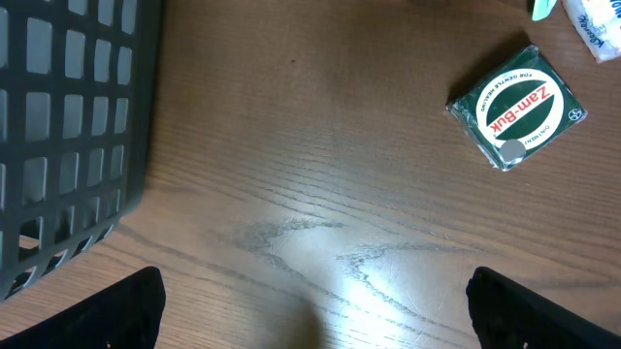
gripper lateral delta to the green round-label Zam-Buk tin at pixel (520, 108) = 143 mm to the right.
Hand cam up/down from the tool axis for the green round-label Zam-Buk tin = Up.
